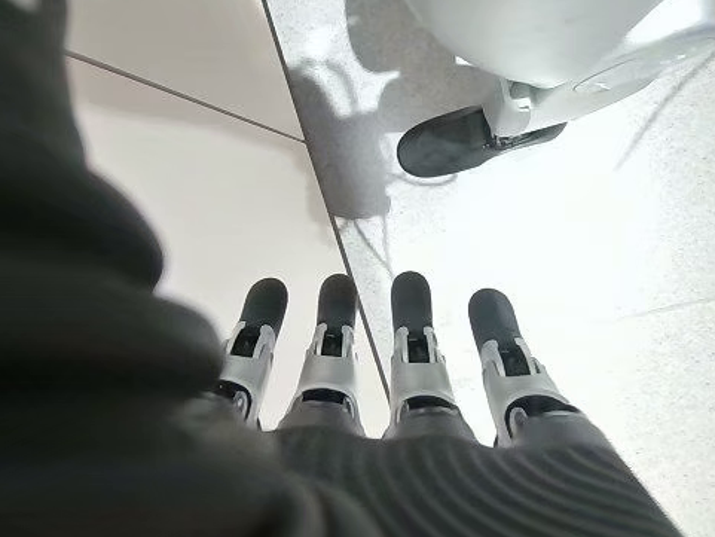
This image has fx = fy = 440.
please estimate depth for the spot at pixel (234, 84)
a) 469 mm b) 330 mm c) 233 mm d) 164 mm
b)
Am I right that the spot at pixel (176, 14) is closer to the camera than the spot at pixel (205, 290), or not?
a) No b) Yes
a)
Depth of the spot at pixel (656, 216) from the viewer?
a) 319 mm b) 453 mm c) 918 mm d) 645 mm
b)
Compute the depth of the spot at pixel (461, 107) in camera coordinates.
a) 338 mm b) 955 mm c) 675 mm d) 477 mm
d)
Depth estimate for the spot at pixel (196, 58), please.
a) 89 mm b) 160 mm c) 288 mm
c)
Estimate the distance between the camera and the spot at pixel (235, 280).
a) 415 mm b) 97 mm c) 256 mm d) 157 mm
c)
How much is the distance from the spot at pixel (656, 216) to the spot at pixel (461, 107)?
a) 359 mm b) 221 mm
b)
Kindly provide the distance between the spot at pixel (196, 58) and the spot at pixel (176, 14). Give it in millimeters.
27 mm.
